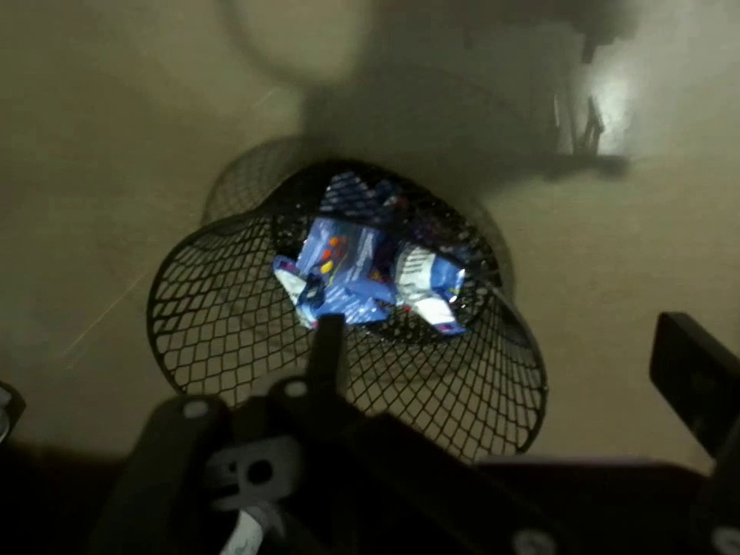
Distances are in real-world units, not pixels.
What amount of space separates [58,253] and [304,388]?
370mm

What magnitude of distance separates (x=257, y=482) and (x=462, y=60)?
0.746 ft

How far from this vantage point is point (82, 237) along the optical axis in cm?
40.4

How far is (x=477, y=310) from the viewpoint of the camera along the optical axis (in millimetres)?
347

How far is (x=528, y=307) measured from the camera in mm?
348

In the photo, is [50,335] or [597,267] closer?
[597,267]

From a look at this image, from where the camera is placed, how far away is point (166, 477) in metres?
0.091

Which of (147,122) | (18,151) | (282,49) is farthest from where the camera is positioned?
(18,151)

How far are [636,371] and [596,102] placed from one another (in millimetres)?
180

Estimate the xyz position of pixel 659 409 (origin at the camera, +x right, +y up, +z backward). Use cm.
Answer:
(19.3, -8.8, -36.9)

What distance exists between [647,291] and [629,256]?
27 mm

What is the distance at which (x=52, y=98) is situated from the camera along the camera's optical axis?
13.51 inches

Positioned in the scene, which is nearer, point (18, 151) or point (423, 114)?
point (423, 114)

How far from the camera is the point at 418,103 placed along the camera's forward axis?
29.2cm

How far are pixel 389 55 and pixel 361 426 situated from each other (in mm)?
231

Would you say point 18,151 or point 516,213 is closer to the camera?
point 516,213

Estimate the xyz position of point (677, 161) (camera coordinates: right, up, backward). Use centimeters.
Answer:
(15.4, 5.8, -27.7)

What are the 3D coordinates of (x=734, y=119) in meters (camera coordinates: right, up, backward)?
(0.172, 0.075, -0.260)

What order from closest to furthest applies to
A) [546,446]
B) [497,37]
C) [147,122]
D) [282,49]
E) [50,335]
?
[497,37] < [282,49] < [147,122] < [546,446] < [50,335]

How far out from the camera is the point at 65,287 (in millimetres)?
438

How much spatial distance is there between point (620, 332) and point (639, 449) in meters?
0.109

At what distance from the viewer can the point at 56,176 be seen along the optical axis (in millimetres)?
377

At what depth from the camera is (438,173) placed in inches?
12.28
